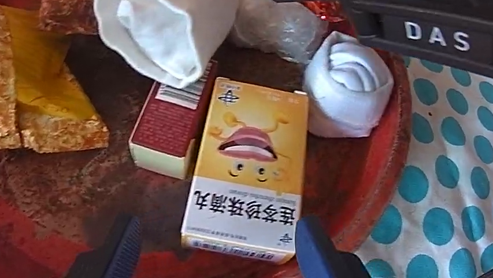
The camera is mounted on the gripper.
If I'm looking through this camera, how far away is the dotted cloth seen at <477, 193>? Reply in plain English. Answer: Roughly 0.195 m.
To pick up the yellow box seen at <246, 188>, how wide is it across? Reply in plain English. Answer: That'd be about 0.050 m.
